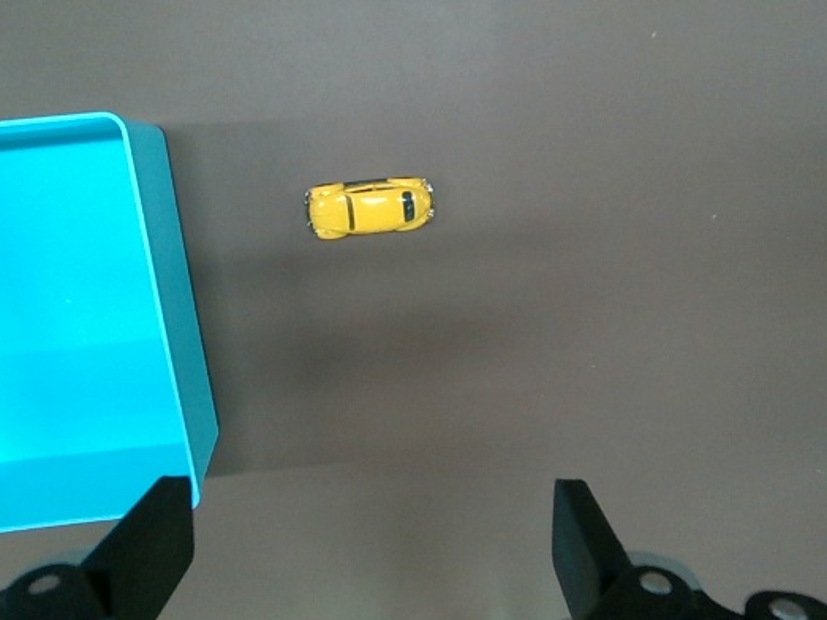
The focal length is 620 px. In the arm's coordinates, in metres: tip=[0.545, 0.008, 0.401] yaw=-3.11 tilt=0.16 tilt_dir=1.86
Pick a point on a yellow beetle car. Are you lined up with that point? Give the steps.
Yellow beetle car: at (380, 206)
Where the gripper would land: (383, 228)
Gap right in the picture ≈ -0.002 m
Gap up in the picture ≈ 0.020 m
Picture right, in the arm's axes = (cos(yaw), sin(yaw)) = (cos(-3.11), sin(-3.11)) = (-1.000, -0.032)
Picture up, in the arm's axes = (-sin(yaw), cos(yaw)) = (0.032, -1.000)
Move = gap right × picture right + gap up × picture up = -0.002 × (-1.000, -0.032) + 0.020 × (0.032, -1.000) = (0.003, -0.020) m
Goal = tip + move = (0.545, 0.008) + (0.003, -0.020) = (0.548, -0.012) m
Length of the move = √(0.003² + (-0.020)²) = 0.02022 m
Lined up (within 0.02 m)? 0.02022 ≥ 0.02, so no
